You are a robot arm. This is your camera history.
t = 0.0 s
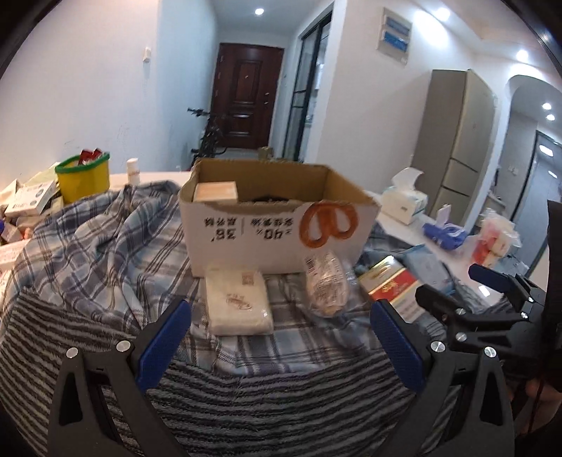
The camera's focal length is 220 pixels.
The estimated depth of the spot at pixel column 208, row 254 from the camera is 21.3 cm.
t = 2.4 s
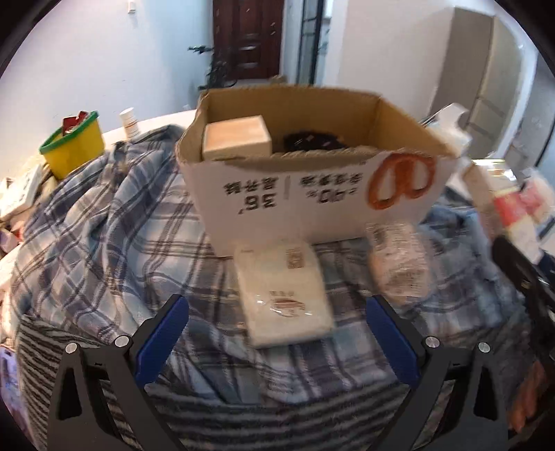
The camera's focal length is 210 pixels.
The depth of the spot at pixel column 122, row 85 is 64.9 cm.
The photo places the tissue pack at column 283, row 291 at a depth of 13.6 cm.
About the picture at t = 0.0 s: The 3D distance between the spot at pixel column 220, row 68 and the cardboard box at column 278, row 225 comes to 421.8 cm.
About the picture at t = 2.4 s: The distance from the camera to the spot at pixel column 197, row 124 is 13.9 cm.
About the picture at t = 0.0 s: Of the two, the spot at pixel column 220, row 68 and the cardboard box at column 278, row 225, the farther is the spot at pixel column 220, row 68.
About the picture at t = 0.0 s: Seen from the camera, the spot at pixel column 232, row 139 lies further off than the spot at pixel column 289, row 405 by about 366.1 cm.
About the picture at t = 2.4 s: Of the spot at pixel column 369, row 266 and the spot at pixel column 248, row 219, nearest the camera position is the spot at pixel column 248, row 219.
